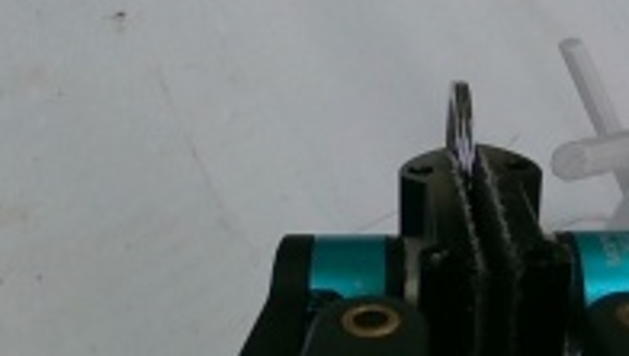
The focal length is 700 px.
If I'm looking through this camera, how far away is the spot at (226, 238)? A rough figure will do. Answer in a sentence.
The z-distance from the camera to the spot at (226, 238) is 31 centimeters.
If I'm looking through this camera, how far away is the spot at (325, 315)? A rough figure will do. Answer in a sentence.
The z-distance from the camera to the spot at (325, 315) is 7 centimeters.
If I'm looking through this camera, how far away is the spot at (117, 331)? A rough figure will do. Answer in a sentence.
The z-distance from the camera to the spot at (117, 331) is 29 centimeters.
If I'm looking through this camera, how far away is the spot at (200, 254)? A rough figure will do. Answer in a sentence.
The z-distance from the camera to the spot at (200, 254) is 30 centimeters.
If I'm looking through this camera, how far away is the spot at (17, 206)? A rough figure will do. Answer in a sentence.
The z-distance from the camera to the spot at (17, 206) is 33 centimeters.
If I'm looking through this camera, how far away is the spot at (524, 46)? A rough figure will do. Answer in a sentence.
The z-distance from the camera to the spot at (524, 46) is 33 centimeters.
